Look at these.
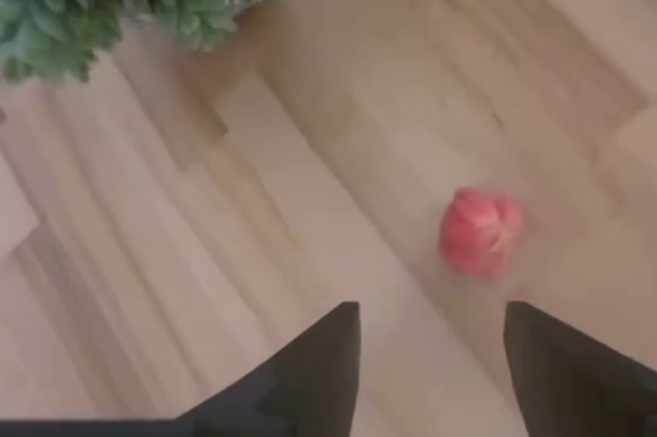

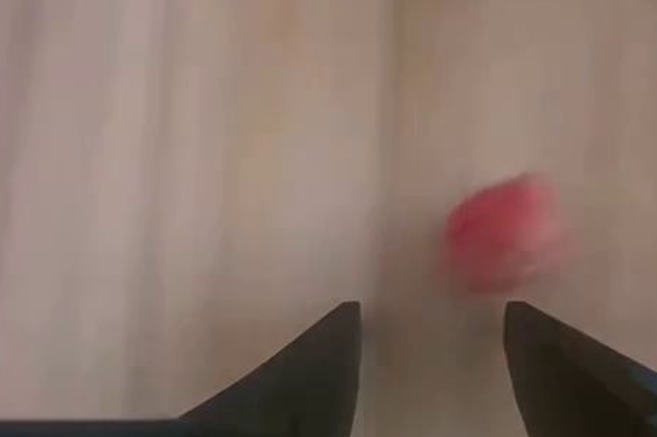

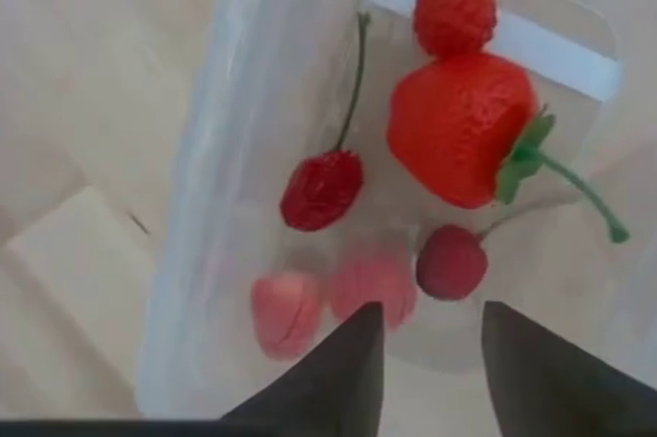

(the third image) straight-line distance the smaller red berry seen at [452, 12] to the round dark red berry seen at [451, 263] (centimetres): 7.3
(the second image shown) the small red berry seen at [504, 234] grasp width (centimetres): 3.3
